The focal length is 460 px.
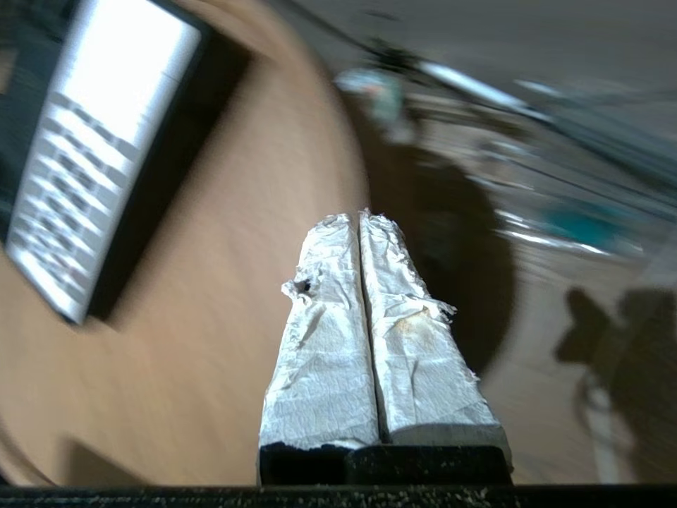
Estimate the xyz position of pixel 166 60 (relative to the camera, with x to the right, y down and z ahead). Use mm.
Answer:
(-93, -104, 239)

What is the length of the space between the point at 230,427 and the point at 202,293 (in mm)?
84

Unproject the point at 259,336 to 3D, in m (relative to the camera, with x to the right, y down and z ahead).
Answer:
(-0.048, 0.050, 0.269)

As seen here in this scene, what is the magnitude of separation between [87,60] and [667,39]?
1.503 ft

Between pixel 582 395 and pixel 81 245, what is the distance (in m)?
0.699

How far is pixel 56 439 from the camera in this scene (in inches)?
13.34

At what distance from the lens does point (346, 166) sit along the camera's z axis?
244 mm

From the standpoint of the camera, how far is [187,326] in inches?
11.46

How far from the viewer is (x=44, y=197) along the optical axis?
0.285 meters

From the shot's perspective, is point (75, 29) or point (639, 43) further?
point (639, 43)

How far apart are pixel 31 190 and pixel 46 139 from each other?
0.121 ft

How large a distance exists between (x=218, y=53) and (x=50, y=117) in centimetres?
12.2

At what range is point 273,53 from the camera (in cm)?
25.7

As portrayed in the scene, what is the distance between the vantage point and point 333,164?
249 mm

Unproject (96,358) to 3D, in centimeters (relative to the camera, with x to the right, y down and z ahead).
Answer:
(-17.7, 7.7, 32.2)

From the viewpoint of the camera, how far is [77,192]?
272mm

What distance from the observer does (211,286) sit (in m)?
0.285

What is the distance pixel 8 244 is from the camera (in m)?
0.307

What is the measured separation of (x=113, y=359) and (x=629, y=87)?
1.874 ft

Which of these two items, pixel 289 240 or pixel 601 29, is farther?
pixel 601 29

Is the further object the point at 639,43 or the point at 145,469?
the point at 639,43
